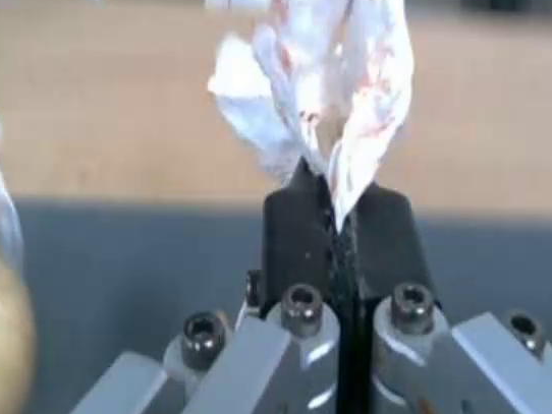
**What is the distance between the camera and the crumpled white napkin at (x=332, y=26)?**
~12 cm

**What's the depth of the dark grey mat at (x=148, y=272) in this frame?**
~27 cm

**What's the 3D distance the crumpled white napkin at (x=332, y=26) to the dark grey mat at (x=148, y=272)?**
~18 cm

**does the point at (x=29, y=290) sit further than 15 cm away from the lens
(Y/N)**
Y

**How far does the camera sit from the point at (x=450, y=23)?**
~50 cm

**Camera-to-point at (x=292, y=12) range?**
~12 cm

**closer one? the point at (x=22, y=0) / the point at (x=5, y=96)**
the point at (x=5, y=96)

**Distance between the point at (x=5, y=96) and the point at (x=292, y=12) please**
~31 cm

